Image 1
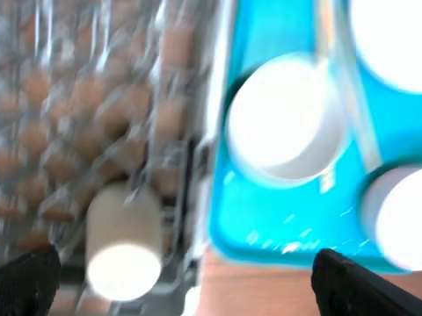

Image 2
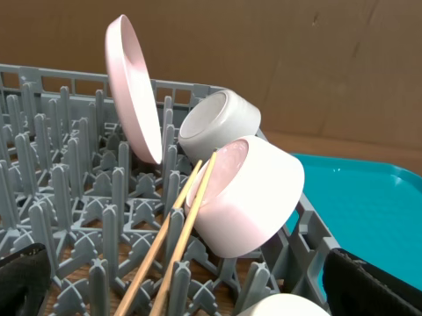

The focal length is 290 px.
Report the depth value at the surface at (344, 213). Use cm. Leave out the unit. 41.3
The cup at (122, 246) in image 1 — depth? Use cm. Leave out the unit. 20.6
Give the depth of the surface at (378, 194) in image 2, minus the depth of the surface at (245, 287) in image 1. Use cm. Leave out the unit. 11.5
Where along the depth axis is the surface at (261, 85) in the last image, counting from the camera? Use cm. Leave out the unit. 58.8
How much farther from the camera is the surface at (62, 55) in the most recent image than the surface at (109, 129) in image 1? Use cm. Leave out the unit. 24.7
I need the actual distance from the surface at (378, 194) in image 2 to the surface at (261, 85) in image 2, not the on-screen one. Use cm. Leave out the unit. 28.6
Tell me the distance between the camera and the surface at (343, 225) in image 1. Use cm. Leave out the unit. 36.0
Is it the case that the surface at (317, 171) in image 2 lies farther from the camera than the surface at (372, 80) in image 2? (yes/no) No
